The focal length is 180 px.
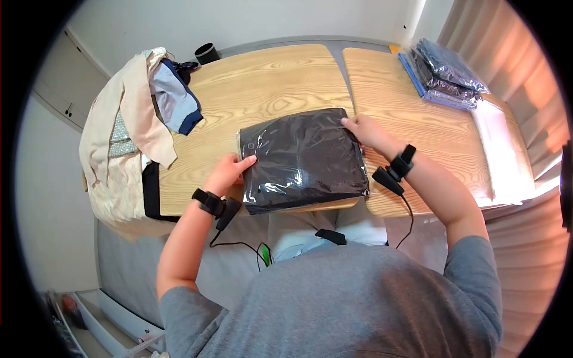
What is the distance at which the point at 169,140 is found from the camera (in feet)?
1.506

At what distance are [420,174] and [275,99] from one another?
403 millimetres

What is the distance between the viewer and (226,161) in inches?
13.96

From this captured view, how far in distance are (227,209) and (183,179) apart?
8.30 inches

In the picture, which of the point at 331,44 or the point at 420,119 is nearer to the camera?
the point at 420,119

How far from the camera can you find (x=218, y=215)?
341mm

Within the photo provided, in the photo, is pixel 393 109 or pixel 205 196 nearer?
pixel 205 196

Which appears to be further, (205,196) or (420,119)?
(420,119)

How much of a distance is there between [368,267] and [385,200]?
20.3 cm

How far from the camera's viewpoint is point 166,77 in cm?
44.3

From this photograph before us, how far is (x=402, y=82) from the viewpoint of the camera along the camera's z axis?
453mm

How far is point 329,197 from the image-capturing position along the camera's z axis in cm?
35.6

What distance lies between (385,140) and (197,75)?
69.2 centimetres

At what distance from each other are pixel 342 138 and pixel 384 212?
0.184 metres

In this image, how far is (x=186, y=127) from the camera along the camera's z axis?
1.514 feet

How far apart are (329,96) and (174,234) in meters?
0.490

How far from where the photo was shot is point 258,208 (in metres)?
0.364

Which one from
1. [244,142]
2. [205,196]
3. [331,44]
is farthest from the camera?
[331,44]

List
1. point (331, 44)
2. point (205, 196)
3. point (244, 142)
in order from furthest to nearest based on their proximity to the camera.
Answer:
point (331, 44) → point (244, 142) → point (205, 196)

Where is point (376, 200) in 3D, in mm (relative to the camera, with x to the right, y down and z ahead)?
(175, 31, 375)

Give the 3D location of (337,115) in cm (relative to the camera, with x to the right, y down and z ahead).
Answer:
(9.5, -16.4, 39.7)

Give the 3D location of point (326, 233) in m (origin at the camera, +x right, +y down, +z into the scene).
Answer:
(0.085, 0.133, 0.503)

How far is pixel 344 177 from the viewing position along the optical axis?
1.127ft
